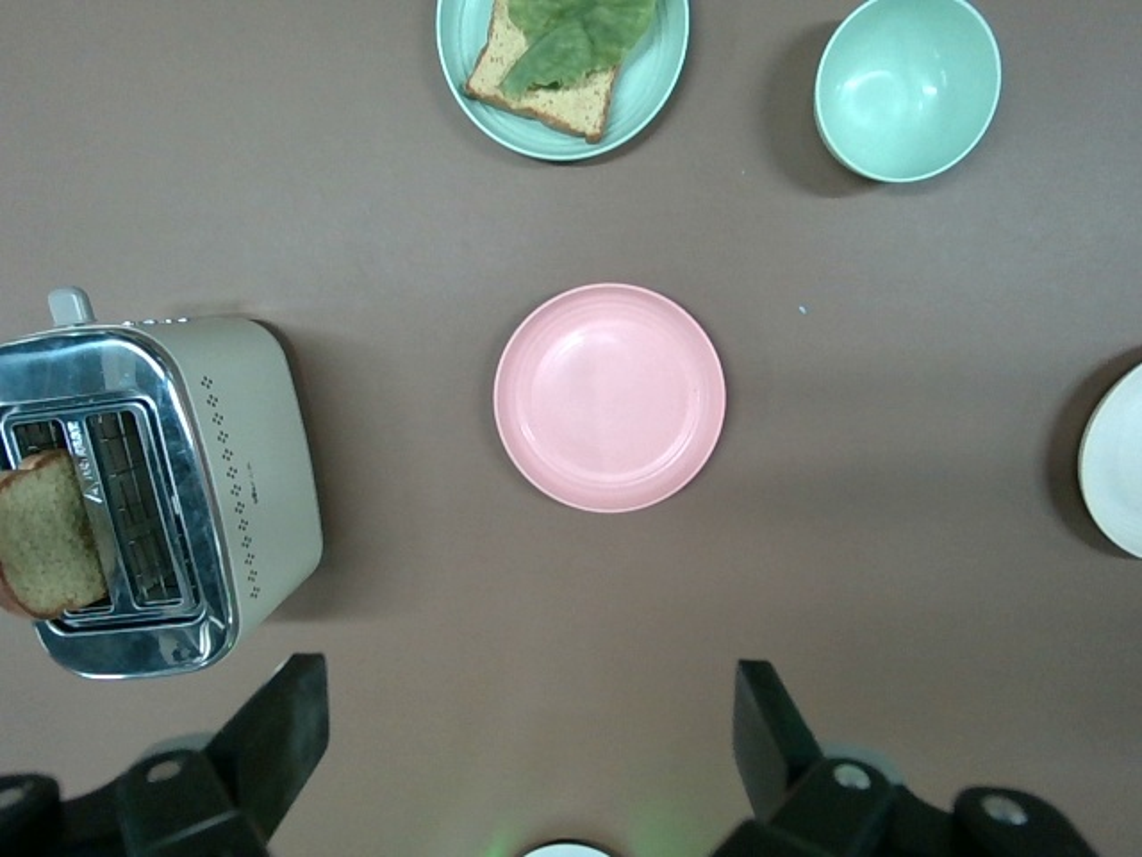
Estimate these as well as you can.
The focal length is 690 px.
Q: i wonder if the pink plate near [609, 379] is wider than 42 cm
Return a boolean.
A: False
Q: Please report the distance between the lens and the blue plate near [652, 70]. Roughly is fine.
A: 55 cm.
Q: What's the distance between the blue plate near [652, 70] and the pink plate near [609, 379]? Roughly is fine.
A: 25 cm.
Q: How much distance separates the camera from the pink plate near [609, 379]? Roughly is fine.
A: 61 cm.
